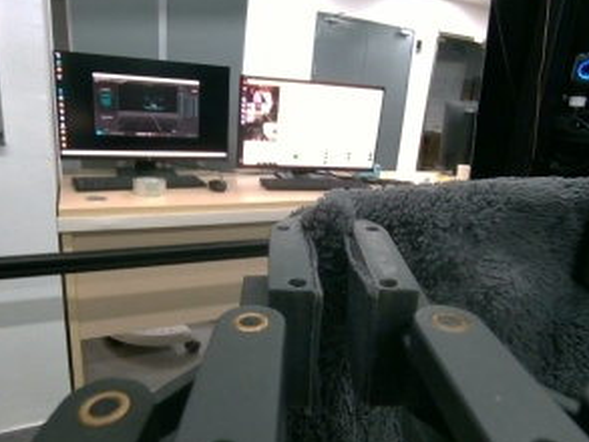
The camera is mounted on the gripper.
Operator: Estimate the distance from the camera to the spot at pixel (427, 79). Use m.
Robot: 5.20 m
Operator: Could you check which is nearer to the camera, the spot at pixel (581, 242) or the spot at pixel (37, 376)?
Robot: the spot at pixel (581, 242)
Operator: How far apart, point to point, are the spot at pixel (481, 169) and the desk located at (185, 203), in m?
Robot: 0.98 m
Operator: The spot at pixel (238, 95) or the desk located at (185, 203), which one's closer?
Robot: the desk located at (185, 203)
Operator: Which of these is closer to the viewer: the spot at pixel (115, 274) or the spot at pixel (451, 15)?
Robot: the spot at pixel (115, 274)
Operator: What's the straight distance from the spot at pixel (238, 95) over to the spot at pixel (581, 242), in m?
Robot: 1.68 m
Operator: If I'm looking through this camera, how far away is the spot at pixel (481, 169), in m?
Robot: 1.48 m
